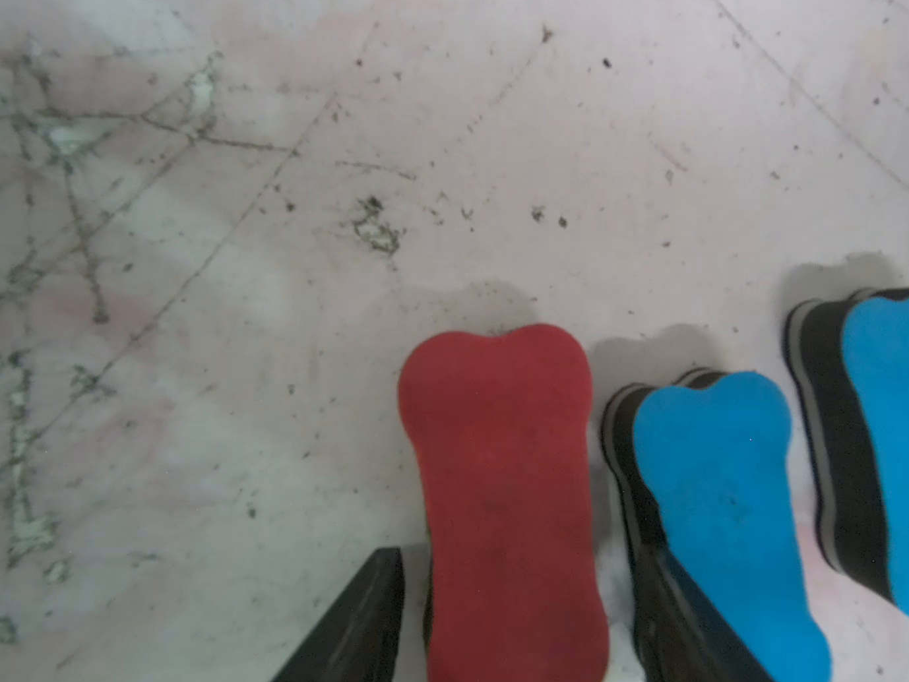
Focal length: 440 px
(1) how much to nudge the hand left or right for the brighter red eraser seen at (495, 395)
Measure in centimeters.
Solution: 0.5 to the left
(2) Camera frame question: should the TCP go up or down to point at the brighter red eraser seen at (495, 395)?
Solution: up
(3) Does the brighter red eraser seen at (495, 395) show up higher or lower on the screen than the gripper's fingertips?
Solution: higher
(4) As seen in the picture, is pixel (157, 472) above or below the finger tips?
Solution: above
